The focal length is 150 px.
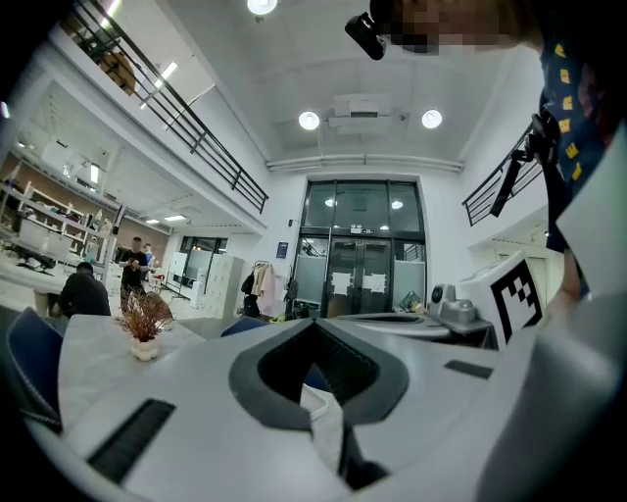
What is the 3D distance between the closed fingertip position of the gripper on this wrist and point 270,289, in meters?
3.518

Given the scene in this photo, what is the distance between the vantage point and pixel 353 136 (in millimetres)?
3817

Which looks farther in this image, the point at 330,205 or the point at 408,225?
the point at 330,205

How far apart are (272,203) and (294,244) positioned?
1625 mm

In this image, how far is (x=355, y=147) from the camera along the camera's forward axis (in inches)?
159.92

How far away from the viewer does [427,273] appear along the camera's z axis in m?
3.127

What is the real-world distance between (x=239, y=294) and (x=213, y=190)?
278.6 cm

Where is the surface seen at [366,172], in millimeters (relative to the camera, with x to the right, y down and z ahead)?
(1608, -2298, 3993)

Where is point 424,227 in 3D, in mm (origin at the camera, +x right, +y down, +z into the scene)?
(3005, -566, 3422)

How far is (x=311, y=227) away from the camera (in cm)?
420.2

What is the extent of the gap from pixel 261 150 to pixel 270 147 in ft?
1.765

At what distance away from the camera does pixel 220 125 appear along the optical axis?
2.516 meters

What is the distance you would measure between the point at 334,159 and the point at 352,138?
0.943 meters

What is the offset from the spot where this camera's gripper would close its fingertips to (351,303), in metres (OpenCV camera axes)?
(0.937, 1.294, 3.366)

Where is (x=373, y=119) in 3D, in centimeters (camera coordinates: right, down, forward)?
(152.0, -325.2, 284.7)

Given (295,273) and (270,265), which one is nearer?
(270,265)

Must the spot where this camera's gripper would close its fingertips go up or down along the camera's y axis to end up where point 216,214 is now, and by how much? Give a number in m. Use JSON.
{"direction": "up", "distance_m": 0.951}

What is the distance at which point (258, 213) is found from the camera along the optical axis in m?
3.883

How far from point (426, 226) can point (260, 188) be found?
4816 mm

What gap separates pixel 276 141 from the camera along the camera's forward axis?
4275mm

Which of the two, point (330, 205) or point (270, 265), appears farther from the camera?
point (330, 205)

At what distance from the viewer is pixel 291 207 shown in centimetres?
428.1

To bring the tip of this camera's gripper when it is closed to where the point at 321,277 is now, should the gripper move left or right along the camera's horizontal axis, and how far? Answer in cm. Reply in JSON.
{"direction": "right", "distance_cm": 22.4}

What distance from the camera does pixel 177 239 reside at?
207.00 inches

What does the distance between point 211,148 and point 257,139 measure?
181.9 centimetres
